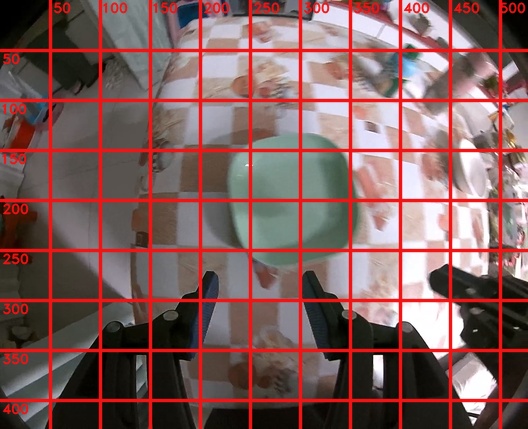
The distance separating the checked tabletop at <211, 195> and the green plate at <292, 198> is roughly 0.095 m.
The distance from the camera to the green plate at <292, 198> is 0.227 m.
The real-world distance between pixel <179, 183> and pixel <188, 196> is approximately 0.021 m.
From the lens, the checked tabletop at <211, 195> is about 0.237 m away.
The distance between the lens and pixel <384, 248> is 0.243 m.
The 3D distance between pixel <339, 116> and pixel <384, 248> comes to 0.203 m.
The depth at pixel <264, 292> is 0.233 m.
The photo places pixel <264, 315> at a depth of 0.231 m.
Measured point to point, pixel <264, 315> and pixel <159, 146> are 0.258 m apart.
